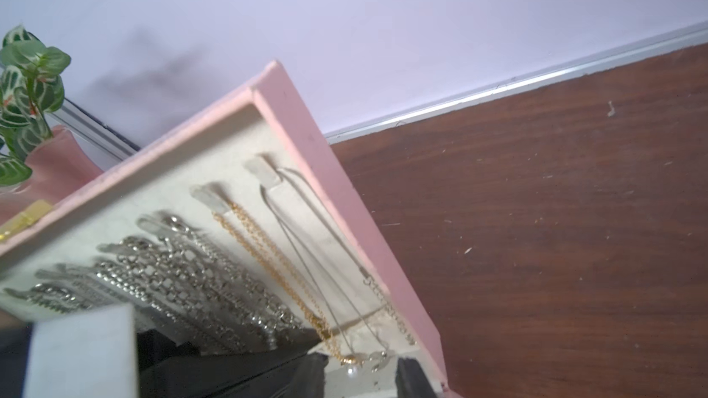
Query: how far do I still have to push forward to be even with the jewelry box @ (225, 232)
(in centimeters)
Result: 4.0 centimetres
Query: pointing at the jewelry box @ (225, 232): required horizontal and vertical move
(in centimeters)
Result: left 5.3 centimetres, then up 2.3 centimetres
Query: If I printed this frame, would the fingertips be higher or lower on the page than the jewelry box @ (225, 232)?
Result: lower
